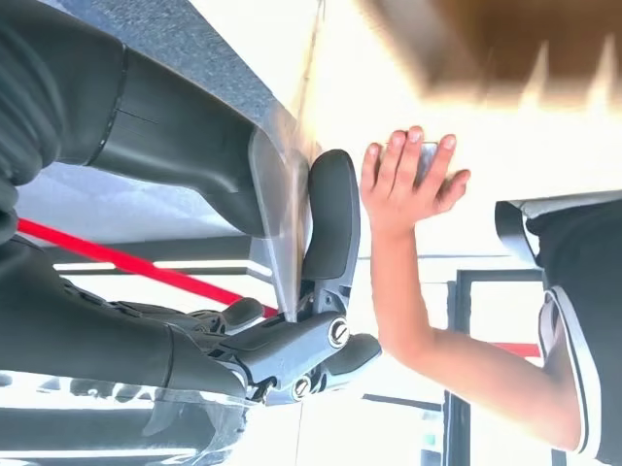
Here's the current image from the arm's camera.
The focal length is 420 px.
Prompt: Which is farther out, the spot at pixel (261, 100) or the spot at pixel (549, 214)? Format: JSON
Response: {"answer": "spot at pixel (261, 100)"}

Prompt: how far away is the spot at pixel (518, 221) from the camera in this shot
I need it in metres. Format: JSON
Response: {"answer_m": 0.86}

Prompt: How far is the spot at pixel (255, 282) from where the picture was taken, in metres? Format: JSON
Response: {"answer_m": 3.34}

Prompt: What distance separates the spot at pixel (549, 214) from the spot at pixel (255, 282), in metres? Format: JSON
Response: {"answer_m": 2.72}

